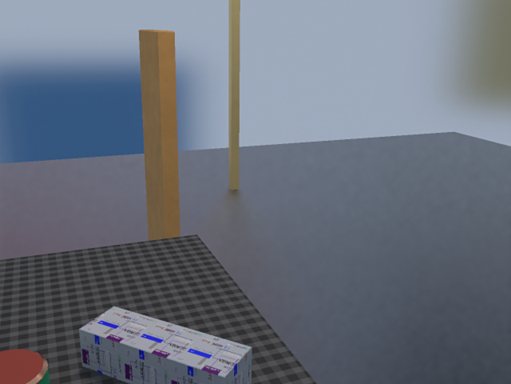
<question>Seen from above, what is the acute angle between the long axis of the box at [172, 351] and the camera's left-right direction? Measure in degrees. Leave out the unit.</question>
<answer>26</answer>
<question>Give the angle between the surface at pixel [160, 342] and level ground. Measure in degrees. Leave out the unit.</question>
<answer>0</answer>
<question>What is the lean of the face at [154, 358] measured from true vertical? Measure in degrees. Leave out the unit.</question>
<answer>1</answer>
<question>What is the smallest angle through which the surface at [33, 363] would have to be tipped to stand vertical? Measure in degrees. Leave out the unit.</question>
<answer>90</answer>
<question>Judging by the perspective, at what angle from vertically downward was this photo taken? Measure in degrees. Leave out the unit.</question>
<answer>73</answer>
